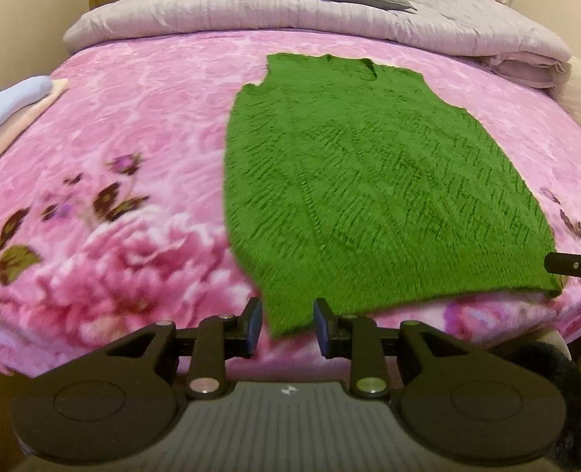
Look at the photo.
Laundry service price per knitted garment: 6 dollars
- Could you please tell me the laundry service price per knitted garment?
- 6 dollars
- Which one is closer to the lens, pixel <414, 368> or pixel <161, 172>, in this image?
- pixel <414, 368>
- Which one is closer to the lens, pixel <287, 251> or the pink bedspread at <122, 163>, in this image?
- pixel <287, 251>
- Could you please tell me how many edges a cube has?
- 12 edges
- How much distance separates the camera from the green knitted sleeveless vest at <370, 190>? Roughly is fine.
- approx. 10 inches
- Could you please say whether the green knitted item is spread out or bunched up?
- The green knitted item is spread out flat.
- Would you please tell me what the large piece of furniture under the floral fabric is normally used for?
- Sleeping or resting
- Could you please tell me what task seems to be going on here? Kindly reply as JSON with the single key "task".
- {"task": "handling or folding a garment laid out on a bed"}
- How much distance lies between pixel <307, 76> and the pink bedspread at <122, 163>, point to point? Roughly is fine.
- approx. 13 inches
